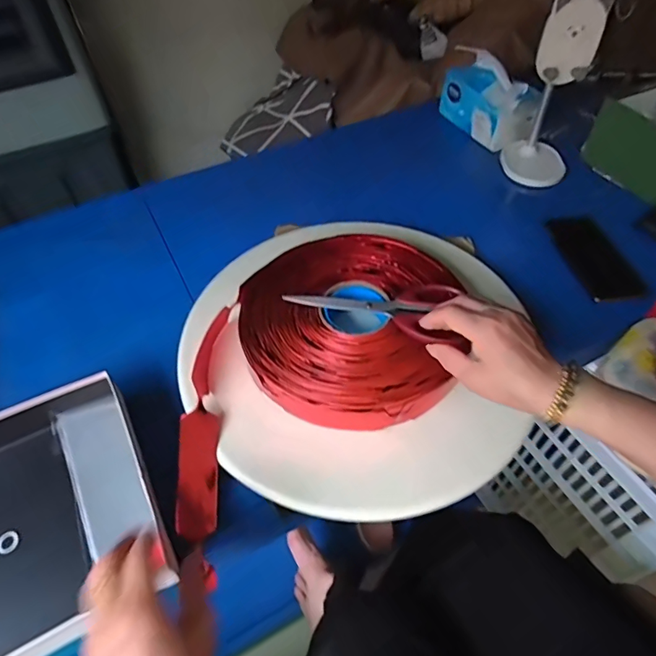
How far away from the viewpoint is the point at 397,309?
1.689ft

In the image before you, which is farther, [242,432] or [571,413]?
[242,432]

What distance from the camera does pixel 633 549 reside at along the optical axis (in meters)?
0.641

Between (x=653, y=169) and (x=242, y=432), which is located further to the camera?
(x=653, y=169)

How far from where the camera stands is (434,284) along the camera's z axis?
0.533 m

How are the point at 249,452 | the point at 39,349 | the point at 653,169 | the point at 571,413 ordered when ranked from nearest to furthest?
the point at 571,413 → the point at 249,452 → the point at 39,349 → the point at 653,169

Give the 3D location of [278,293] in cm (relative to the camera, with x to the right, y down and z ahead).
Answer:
(-5.7, -4.0, 54.2)

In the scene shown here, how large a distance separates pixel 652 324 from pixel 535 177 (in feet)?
1.105

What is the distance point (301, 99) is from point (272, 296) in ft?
3.202

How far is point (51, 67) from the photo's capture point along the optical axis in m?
1.020

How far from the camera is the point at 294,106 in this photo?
4.345 ft

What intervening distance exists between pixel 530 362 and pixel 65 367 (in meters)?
0.522

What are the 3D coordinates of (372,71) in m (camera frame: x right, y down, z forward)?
(0.114, -0.658, 1.206)

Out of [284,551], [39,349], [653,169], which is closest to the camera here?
[39,349]

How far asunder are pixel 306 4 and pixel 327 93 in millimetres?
388

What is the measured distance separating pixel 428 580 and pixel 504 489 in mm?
382

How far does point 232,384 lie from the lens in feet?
1.686

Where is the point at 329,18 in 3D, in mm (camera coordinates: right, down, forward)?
(5, -902, 1369)

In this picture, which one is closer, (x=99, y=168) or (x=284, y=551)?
(x=284, y=551)

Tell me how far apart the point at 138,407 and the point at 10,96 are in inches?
36.30

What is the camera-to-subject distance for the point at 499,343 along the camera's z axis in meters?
0.373

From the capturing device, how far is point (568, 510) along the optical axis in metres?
0.731

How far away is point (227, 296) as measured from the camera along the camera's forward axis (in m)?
0.592
